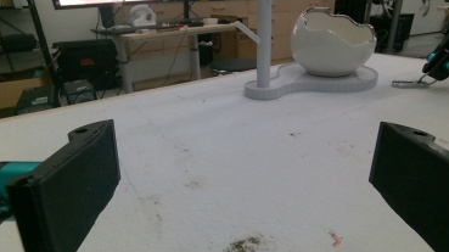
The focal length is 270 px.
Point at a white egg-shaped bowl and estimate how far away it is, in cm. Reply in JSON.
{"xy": [332, 42], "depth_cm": 39.3}
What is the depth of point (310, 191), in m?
0.202
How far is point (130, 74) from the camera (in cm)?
184.8
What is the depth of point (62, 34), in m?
2.404
